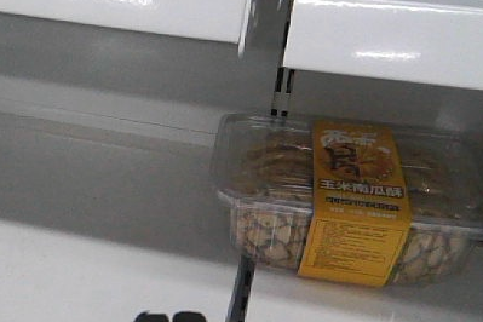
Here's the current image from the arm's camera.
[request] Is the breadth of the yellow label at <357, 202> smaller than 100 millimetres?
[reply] Yes.
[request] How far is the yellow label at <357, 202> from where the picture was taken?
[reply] Its depth is about 46.9 centimetres.
